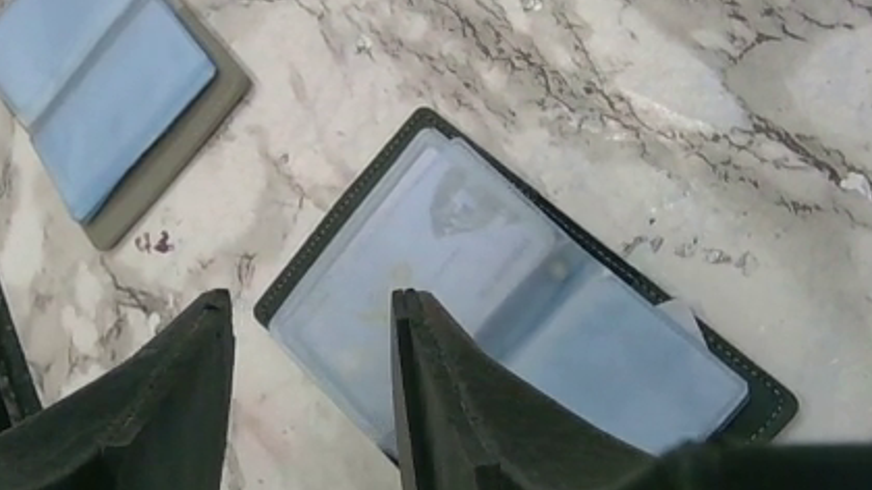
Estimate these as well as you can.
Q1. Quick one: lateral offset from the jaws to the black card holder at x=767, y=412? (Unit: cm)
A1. right: 12.6

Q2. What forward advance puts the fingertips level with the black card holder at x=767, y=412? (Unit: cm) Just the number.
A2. 2.2

